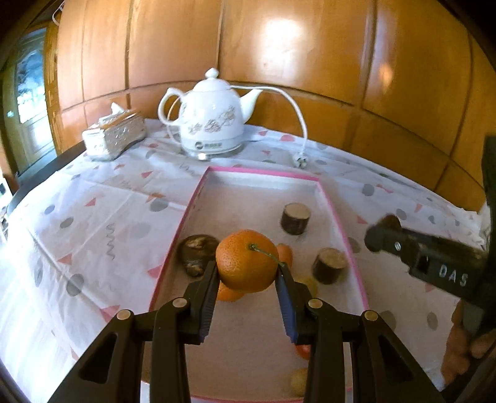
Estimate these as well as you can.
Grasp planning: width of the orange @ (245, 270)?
36 millimeters.
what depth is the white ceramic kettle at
337 millimeters.
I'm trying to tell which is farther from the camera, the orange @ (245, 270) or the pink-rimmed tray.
The pink-rimmed tray.
